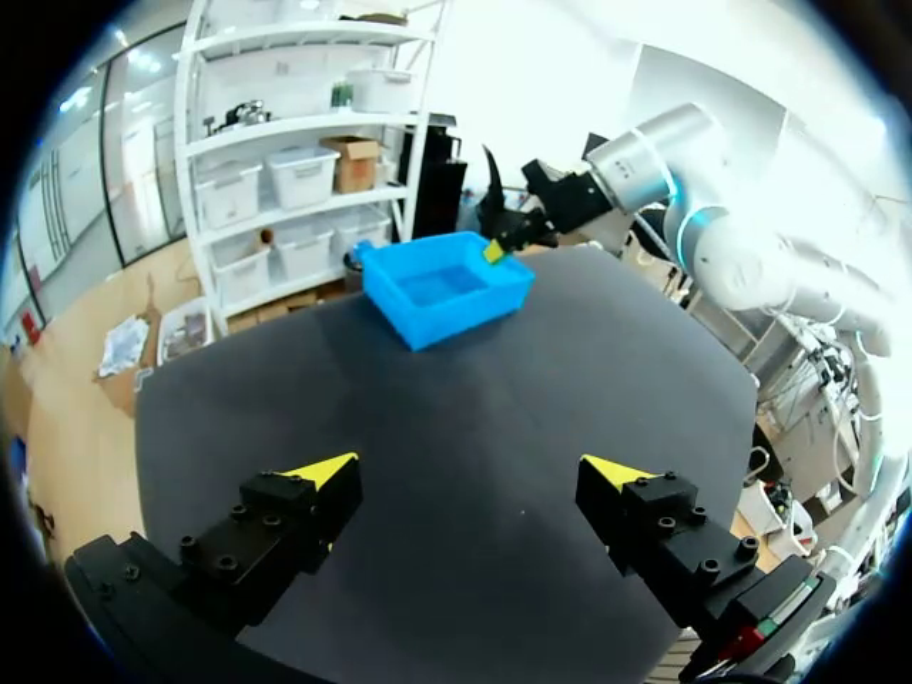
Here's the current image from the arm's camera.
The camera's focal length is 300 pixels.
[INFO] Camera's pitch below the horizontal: 43°
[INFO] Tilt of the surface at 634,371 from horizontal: 0°
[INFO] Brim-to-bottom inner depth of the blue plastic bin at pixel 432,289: 6.8 cm
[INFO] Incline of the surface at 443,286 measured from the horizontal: 3°
